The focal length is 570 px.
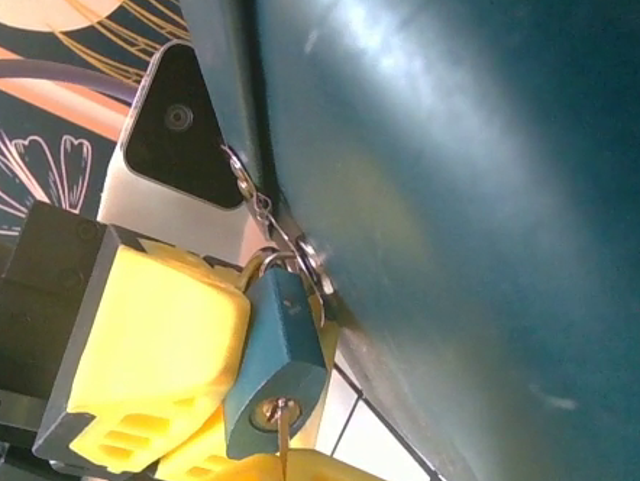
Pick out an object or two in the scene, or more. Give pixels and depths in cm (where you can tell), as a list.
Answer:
- small metal ring (307, 265)
- dark-blue painted box (506, 207)
- padlock (281, 352): 9.3 cm
- key (283, 451)

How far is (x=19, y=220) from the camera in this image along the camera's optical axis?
64.4cm

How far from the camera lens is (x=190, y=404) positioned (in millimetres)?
102

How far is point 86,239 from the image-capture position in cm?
16.1

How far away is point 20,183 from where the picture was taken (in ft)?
2.10

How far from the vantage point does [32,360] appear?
0.15 meters

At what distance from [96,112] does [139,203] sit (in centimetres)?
53.5

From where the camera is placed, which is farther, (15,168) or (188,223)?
(15,168)

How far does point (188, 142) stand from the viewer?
17.8 centimetres

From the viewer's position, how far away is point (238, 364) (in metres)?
0.10

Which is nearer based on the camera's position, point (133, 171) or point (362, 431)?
point (133, 171)

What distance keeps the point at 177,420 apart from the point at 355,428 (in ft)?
0.82

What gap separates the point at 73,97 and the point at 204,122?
54.3 centimetres

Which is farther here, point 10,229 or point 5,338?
point 10,229

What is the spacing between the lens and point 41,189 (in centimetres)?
64.6

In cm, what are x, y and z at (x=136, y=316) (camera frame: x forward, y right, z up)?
(10.4, -3.4, -1.4)

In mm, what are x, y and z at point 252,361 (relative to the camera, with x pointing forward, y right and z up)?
(99, -12, -21)
